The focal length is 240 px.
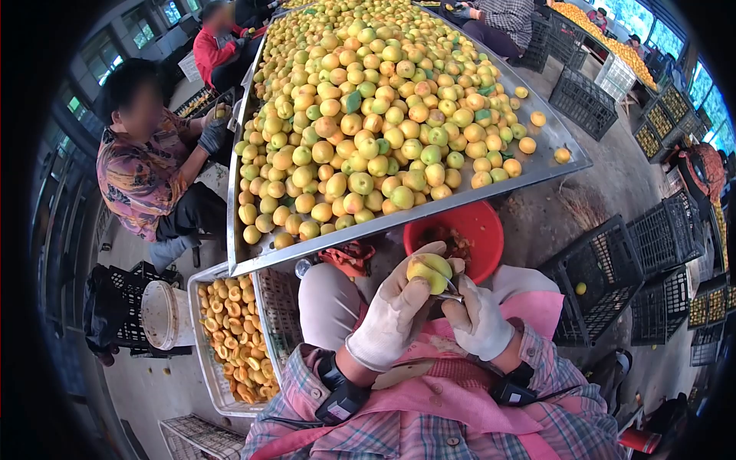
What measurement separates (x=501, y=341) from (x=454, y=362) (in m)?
0.135

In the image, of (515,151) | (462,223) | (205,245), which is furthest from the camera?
(205,245)

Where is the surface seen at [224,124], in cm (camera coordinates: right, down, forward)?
(-53.8, -35.7, 58.2)

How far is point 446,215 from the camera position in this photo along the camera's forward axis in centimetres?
84.5

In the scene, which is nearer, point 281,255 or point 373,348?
point 373,348

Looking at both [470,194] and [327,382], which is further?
[470,194]

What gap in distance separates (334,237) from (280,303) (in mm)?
491

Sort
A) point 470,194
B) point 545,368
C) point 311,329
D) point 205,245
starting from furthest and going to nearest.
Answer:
1. point 205,245
2. point 470,194
3. point 311,329
4. point 545,368

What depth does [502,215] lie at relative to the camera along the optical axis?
0.927m

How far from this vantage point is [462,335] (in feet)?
0.787

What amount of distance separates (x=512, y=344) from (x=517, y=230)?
2.561 ft

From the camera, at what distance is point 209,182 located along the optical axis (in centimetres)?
113.0

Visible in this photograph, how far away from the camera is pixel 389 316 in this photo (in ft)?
0.742

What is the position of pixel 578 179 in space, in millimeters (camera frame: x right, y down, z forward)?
(1056, -289, 954)

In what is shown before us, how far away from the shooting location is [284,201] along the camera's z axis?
0.559 m

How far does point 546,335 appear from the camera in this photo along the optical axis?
0.350 metres

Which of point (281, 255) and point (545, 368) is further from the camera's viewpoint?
point (281, 255)

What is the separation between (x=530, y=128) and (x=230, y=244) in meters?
0.925

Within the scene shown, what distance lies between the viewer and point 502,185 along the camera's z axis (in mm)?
493

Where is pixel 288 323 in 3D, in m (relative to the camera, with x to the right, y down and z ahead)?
(-0.354, 0.329, 0.751)

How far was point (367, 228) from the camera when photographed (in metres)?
0.465

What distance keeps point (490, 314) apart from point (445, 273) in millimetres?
79

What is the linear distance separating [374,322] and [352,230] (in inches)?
9.99
